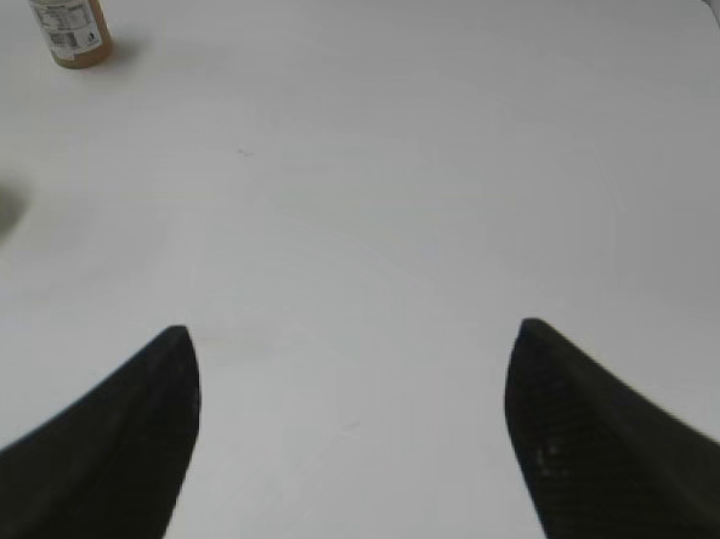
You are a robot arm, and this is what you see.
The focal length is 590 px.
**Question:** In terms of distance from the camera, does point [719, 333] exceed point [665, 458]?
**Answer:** yes

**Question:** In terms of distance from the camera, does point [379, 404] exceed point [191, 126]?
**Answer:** no

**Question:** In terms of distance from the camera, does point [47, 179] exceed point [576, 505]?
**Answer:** yes

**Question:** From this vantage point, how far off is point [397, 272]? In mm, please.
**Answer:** 385 mm

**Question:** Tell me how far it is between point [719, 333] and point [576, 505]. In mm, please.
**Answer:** 325 mm

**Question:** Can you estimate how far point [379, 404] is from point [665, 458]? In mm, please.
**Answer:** 265 mm

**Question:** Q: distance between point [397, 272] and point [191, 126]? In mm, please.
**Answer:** 208 mm

